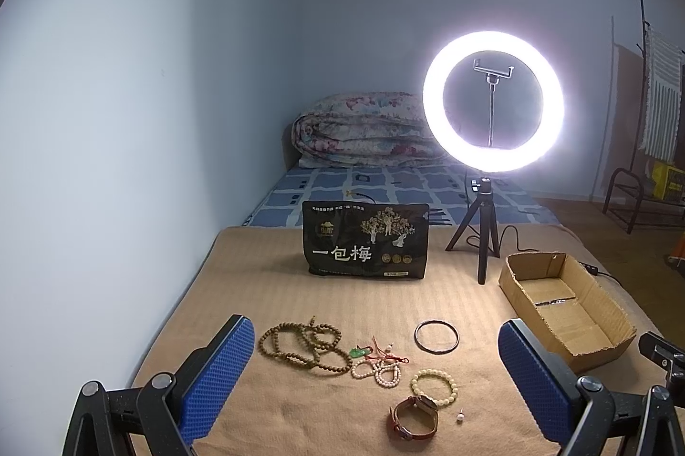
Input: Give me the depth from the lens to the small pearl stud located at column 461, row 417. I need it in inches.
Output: Maybe 12.2 in.
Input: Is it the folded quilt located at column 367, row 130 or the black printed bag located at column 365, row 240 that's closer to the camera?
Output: Looks like the black printed bag.
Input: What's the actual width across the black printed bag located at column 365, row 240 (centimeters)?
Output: Around 14.5 cm across.
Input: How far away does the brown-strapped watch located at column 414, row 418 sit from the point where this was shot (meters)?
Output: Depth: 0.314 m.
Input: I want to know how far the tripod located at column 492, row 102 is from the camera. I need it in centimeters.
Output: Maybe 46.4 cm.
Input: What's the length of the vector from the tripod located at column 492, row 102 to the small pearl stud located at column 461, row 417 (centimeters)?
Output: My estimate is 50.8 cm.
